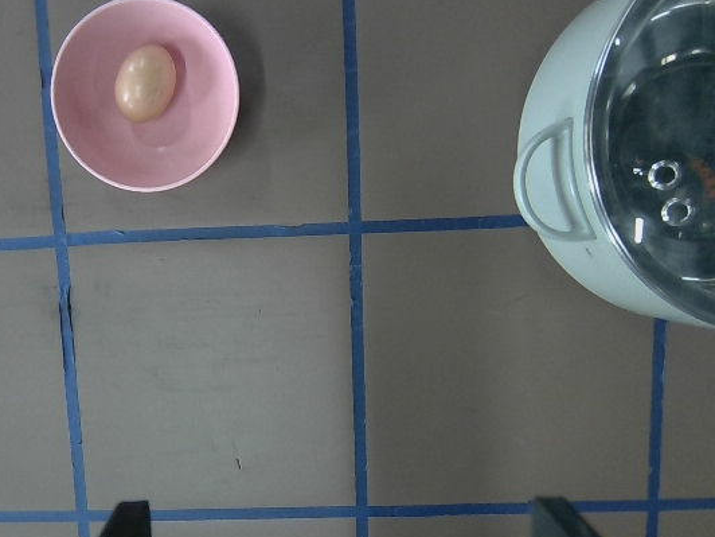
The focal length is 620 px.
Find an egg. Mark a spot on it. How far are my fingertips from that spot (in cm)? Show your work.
Where the fingertips would meet: pixel (336, 513), depth ≈ 16.0 cm
Egg: pixel (145, 80), depth ≈ 45.6 cm
Ahead = object depth - fingertip depth = 45.6 - 16.0 = 29.6 cm
Right of the fingertips ≈ -11.8 cm
Down from the fingertips ≈ -21.0 cm
Total distance = √(ahead² + right² + down²) = √(29.6² + (-11.8)² + (-21.0)²) = 38.2 cm
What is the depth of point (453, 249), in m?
0.493
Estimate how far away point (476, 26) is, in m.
0.472
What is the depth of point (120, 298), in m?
0.512
